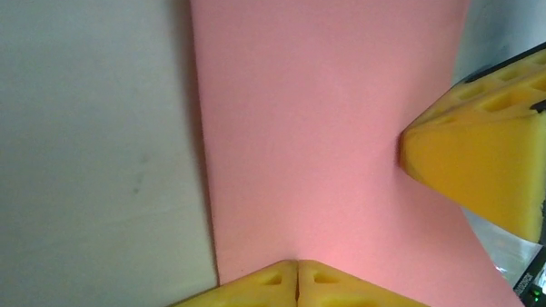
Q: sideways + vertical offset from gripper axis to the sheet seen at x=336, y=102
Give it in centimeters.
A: Right: 1.0 centimeters / up: 4.3 centimeters.
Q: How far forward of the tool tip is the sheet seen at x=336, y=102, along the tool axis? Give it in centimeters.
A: 1.5 centimeters.
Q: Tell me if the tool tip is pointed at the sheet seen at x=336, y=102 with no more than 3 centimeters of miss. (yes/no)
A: No.
